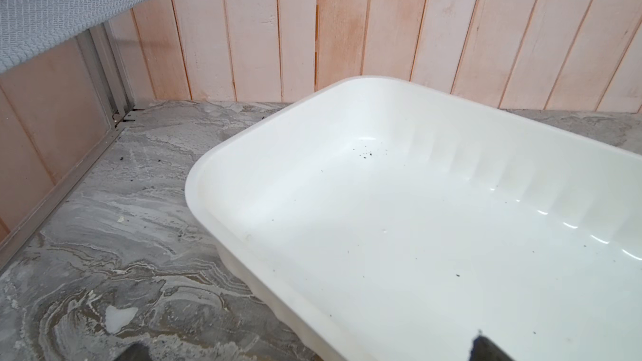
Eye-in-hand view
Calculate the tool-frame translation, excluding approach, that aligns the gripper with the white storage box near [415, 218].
Aligning the claw with the white storage box near [415, 218] in the gripper's frame takes 8.9 centimetres to the right and 6.7 centimetres down.

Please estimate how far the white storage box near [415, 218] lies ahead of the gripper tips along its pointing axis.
16.2 centimetres ahead.

